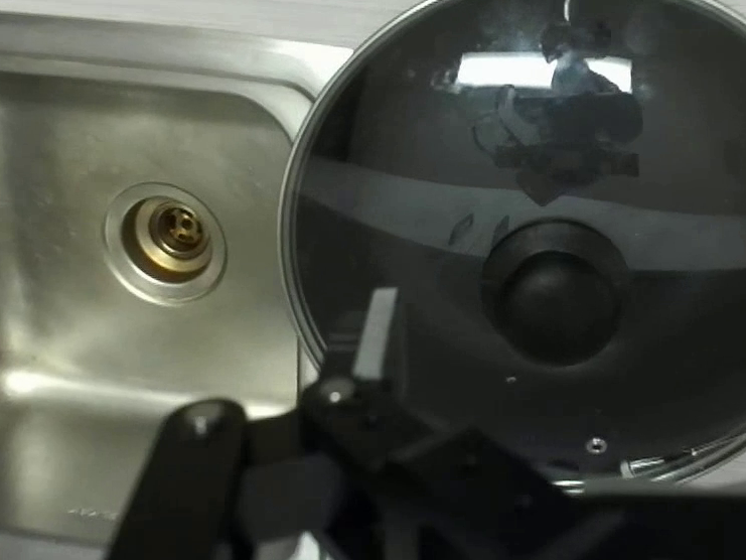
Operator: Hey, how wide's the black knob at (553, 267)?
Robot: 5.5 centimetres
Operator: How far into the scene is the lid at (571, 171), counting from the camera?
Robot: 29.9 centimetres
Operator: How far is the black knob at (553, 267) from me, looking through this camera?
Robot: 27.8 centimetres
